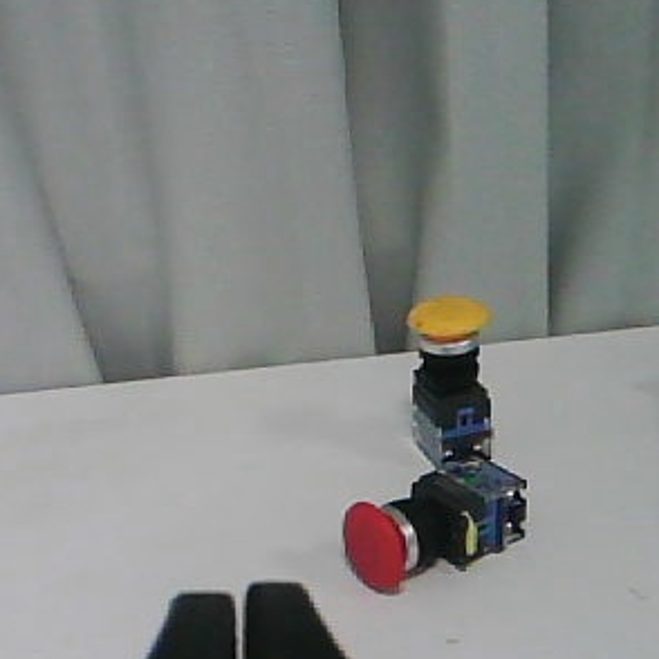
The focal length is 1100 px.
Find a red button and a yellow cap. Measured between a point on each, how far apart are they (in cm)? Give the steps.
Red button: pixel (373, 536), depth: about 44.9 cm
Yellow cap: pixel (442, 317), depth: about 52.2 cm
Difference in the image plane: about 10.3 cm
Depth difference = 52.2 - 44.9 = 7.3 cm
Distance = sqrt(difference in the image plane^2 + depth difference^2) = sqrt(10.3^2 + 7.3^2) = 12.6 cm
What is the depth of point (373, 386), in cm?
63.5
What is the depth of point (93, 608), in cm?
47.6
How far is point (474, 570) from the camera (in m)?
0.47
